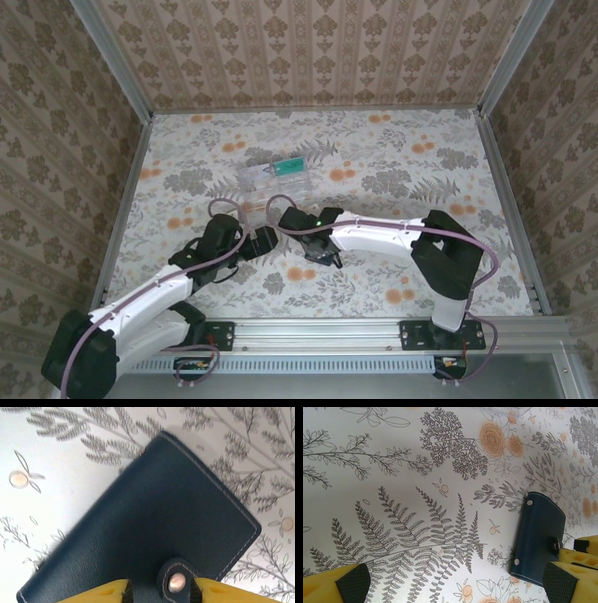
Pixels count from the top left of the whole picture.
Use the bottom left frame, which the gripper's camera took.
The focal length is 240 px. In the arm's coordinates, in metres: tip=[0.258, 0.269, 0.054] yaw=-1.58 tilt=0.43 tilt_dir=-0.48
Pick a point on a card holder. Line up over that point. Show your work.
Card holder: pixel (145, 530)
Where the gripper would land: (151, 568)
Error right in the picture ≈ -0.002 m
Error up in the picture ≈ 0.019 m
Picture right, in the arm's axes = (cos(yaw), sin(yaw)) = (cos(-1.58), sin(-1.58)) = (-0.009, -1.000)
Picture up, in the arm's axes = (-sin(yaw), cos(yaw)) = (1.000, -0.009)
Move = error right * picture right + error up * picture up = -0.002 * (-0.009, -1.000) + 0.019 * (1.000, -0.009) = (0.019, 0.002) m
New position = tip + move = (0.258, 0.269) + (0.019, 0.002) = (0.277, 0.271) m
Length of the move = sqrt(0.019^2 + 0.002^2) = 0.019 m
Lined up before moving (within 0.02 m)? 0.019 < 0.02, so yes
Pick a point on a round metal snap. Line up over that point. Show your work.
Round metal snap: pixel (176, 582)
Where the gripper would land: (151, 568)
Error right in the picture ≈ 0.011 m
Error up in the picture ≈ -0.006 m
Picture right, in the arm's axes = (cos(yaw), sin(yaw)) = (cos(-1.58), sin(-1.58)) = (-0.009, -1.000)
Picture up, in the arm's axes = (-sin(yaw), cos(yaw)) = (1.000, -0.009)
Move = error right * picture right + error up * picture up = 0.011 * (-0.009, -1.000) + (-0.006) * (1.000, -0.009) = (-0.006, -0.011) m
New position = tip + move = (0.258, 0.269) + (-0.006, -0.011) = (0.252, 0.258) m
Length of the move = sqrt((-0.006)^2 + (-0.011)^2) = 0.013 m
Lined up before moving (within 0.02 m)? 0.013 < 0.02, so yes
